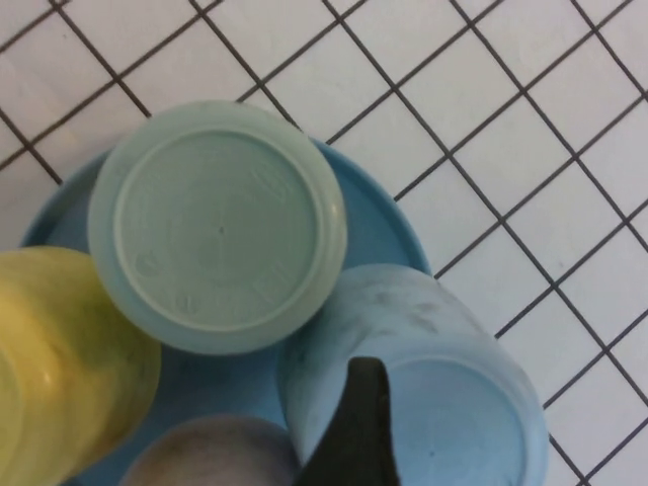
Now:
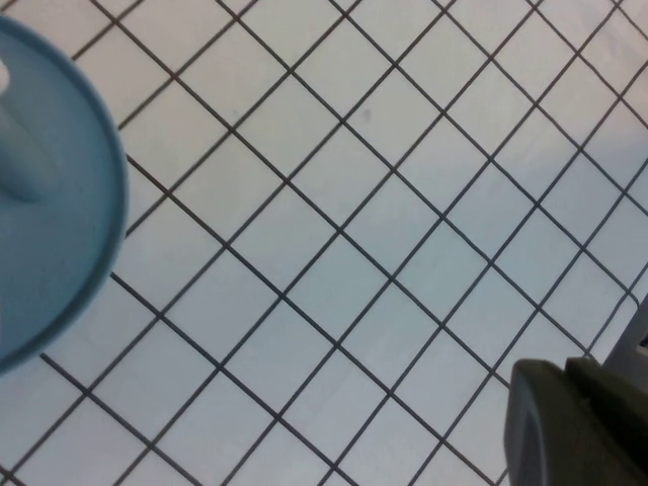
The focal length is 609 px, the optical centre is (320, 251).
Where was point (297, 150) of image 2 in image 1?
[610, 312]
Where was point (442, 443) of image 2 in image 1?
out of view
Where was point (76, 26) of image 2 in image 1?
[402, 162]
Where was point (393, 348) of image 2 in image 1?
out of view
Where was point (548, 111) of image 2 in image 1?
out of view
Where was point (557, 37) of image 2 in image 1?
out of view
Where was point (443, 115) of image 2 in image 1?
out of view
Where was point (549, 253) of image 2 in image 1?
out of view
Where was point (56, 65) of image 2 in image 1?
[380, 204]
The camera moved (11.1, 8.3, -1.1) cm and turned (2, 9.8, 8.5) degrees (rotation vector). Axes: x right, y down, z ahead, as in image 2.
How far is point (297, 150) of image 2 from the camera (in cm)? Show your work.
Match in image 1: (610, 312)
Lens distortion: small
With the camera's turn undone = (610, 312) rotated by (-2, -9.8, -8.5) degrees = (499, 295)
Disparity in x = 499 - 297 = 202 px
Pixels from centre = 499 - 320 = 179 px
Depth = (focal length · move right - pixels from centre · move ahead) / disparity = (609 · 11.1 - 179 · (-1.1)) / 202 = (6759.9 - (-196.9)) / 202 = 6956.8 / 202 = 34.4 cm
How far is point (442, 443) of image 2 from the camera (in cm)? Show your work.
Match in image 1: out of view, so can't triangulate
Depth by eye ≈ 35.8 cm
